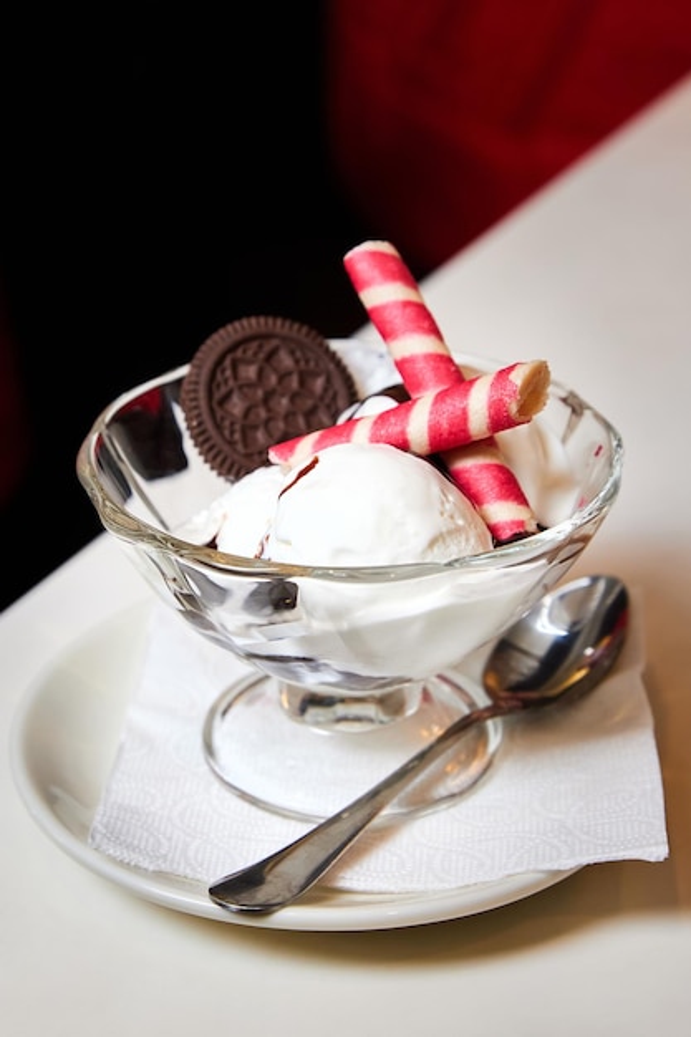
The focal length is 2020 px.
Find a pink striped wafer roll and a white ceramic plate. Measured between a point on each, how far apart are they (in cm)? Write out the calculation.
Pink striped wafer roll: pixel (433, 376), depth ≈ 45.8 cm
White ceramic plate: pixel (82, 769), depth ≈ 44.7 cm
Gap across the image ≈ 11.8 cm
Depth gap = 45.8 − 44.7 = 1.1 cm
Distance = √(gap across the image² + depth gap²) = √(11.8² + 1.1²) = 11.9 cm
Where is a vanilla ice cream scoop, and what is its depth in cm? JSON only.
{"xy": [372, 511], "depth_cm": 41.5}
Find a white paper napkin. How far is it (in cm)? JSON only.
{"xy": [448, 848], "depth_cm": 41.6}
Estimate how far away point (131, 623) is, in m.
0.49
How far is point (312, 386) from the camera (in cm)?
50.6
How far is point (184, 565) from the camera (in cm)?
41.0
